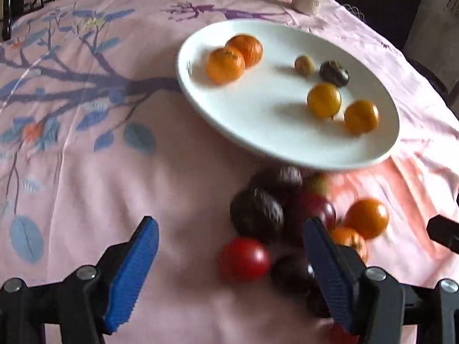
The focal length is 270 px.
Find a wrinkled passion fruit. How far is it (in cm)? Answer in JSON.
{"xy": [255, 211], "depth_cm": 16.5}
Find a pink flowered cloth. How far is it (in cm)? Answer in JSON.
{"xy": [44, 143], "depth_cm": 20.2}
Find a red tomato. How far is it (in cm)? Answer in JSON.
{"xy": [246, 260], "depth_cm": 14.9}
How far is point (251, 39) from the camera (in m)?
0.29
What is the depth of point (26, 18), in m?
0.36
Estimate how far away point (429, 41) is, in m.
1.20
